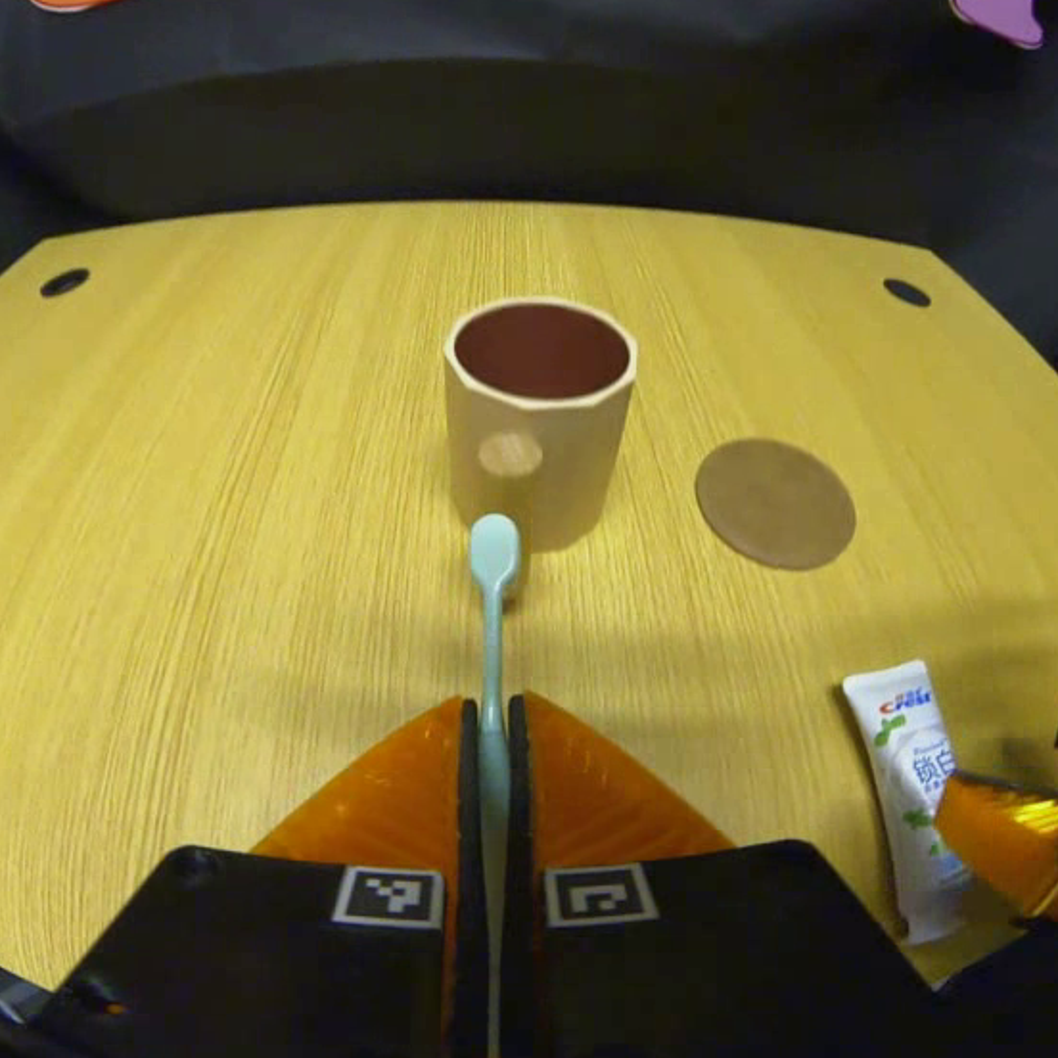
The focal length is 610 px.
Prompt: Sliding the white toothpaste tube toward the tan cup? Push it left or right, as the camera sees it?
Response: left

Prompt: After img = np.fliplr(img), which side of the tan cup is the white toothpaste tube on, right or left?
Response: left

Prompt: Looking from the bottom of the picture upward, is the tan cup seen earlier than the white toothpaste tube?
Response: no

Prompt: Printing this photo line by line beginning at the top, would the white toothpaste tube start printing later than the tan cup?
Response: yes

